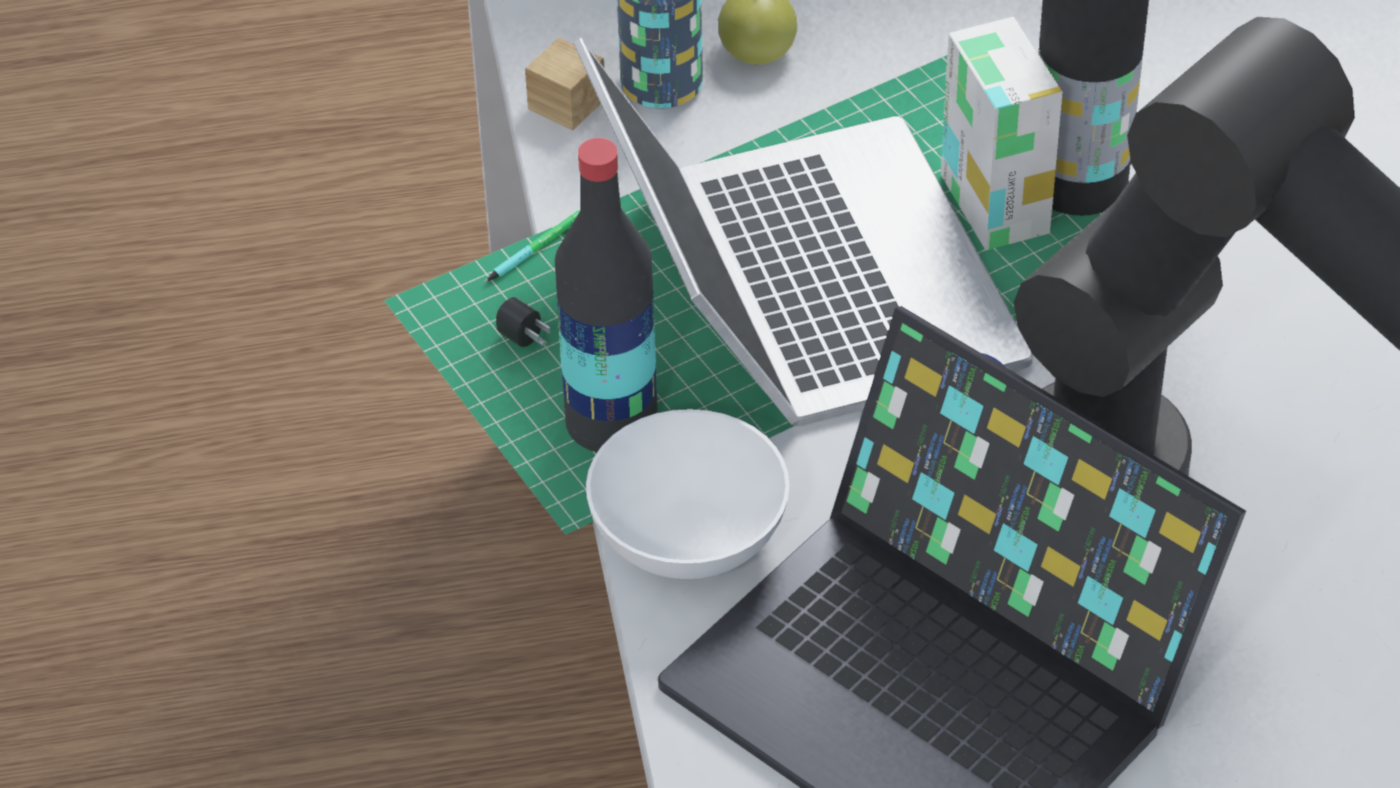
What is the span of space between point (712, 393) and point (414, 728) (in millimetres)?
803

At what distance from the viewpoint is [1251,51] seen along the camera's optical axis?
2269 mm

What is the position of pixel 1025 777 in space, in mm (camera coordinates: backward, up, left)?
(-2425, -284, -241)

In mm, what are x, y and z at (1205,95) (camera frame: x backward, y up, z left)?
(-2239, 204, -345)

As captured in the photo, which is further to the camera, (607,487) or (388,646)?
(388,646)

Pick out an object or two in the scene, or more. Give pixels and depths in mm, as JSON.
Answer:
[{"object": "plug", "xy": [520, 322], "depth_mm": 2720}]

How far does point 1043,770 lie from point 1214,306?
20.49 inches

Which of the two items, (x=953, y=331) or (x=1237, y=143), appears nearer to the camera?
(x=1237, y=143)

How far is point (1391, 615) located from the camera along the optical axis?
2.540m

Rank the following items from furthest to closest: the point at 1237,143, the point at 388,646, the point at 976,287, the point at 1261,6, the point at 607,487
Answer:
the point at 388,646, the point at 1261,6, the point at 976,287, the point at 607,487, the point at 1237,143

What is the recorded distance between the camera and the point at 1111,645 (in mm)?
2462

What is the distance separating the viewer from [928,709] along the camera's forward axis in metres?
2.470

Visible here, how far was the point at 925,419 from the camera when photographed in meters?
2.514

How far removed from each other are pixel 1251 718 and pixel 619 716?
103.1 centimetres

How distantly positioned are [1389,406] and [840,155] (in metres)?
0.530

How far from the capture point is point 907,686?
8.148ft

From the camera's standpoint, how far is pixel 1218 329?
274.9 cm

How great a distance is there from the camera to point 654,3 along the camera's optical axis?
2.846 metres
